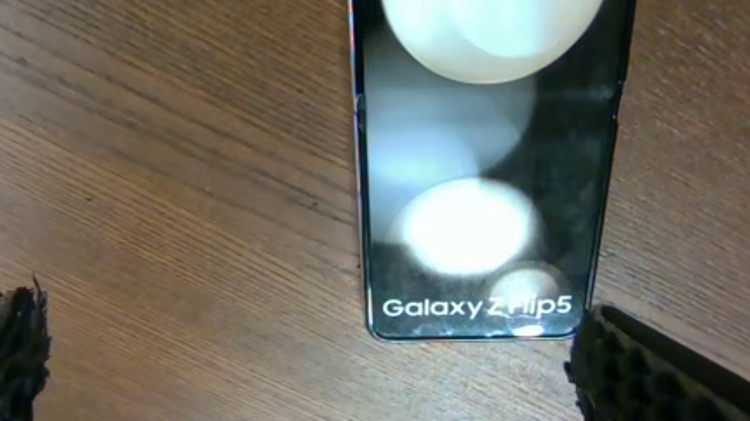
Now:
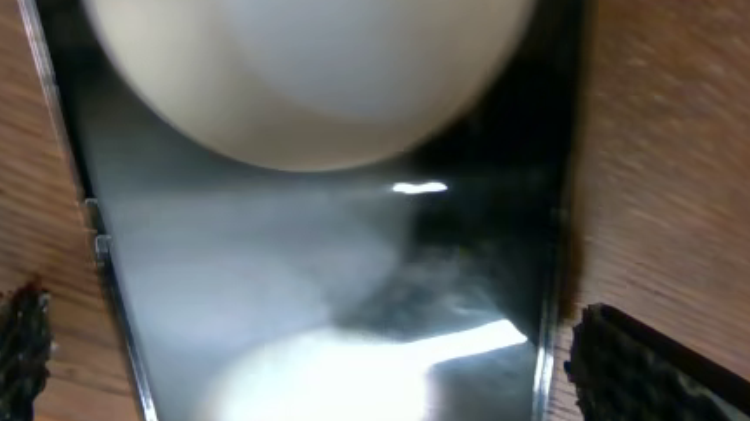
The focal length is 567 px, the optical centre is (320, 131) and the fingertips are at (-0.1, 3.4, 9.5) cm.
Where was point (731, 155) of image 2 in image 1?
[717, 90]
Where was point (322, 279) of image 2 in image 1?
[477, 147]
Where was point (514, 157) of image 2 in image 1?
[590, 79]
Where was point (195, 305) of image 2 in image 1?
[404, 157]
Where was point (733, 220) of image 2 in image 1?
[719, 131]
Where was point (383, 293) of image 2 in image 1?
[508, 161]
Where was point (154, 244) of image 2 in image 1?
[388, 117]
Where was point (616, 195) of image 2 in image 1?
[647, 111]
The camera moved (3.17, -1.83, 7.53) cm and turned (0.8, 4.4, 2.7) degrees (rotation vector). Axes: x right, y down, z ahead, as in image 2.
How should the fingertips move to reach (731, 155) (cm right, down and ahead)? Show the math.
In image 1: (717, 90)
Lens distortion: small
Corrected for the turn = (717, 90) rotated by (-0.8, -4.4, -2.7) degrees = (653, 83)
Disparity in x = 653 - 731 = -78 px
Pixels from centre = 653 - 320 = 333 px
Depth = (focal length * move right - pixels from centre * move ahead) / disparity = (567 * 3.17 - 333 * 7.53) / (-78) = (1797.39 - 2507.49) / (-78) = -710.1 / (-78) = 9.1 cm
Right of the camera = (x - centre x) * depth / focal length = (731 - 320) * 9.1 / 567 = 6.6 cm
Down from the camera = (y - centre y) * depth / focal length = (155 - 131) * 9.1 / 567 = 0.4 cm
From the fingertips = (right, down, depth) - fingertips = (6.6, 0.4, 9.1) - (-0.1, 3.4, 9.5) = (6.7, -3.0, -0.4) cm
If I closed now, would that point be between the fingertips? no
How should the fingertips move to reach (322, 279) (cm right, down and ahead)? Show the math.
In image 1: (477, 147)
Lens distortion: small
Corrected for the turn = (477, 147) rotated by (-0.8, -4.4, -2.7) degrees = (432, 148)
Disparity in y = 148 - 279 = -131 px
Pixels from centre = 148 - 131 = 17 px
Depth = (focal length * move down - pixels from centre * move ahead) / disparity = (567 * (-1.83) - 17 * 7.53) / (-131) = (-1037.61 - 128.01) / (-131) = -1165.62 / (-131) = 8.9 cm
Right of the camera = (x - centre x) * depth / focal length = (322 - 320) * 8.9 / 567 = 0.0 cm
Down from the camera = (y - centre y) * depth / focal length = (279 - 131) * 8.9 / 567 = 2.3 cm
From the fingertips = (right, down, depth) - fingertips = (0.0, 2.3, 8.9) - (-0.1, 3.4, 9.5) = (0.1, -1.1, -0.6) cm
If I closed now, would that point be between the fingertips? maybe
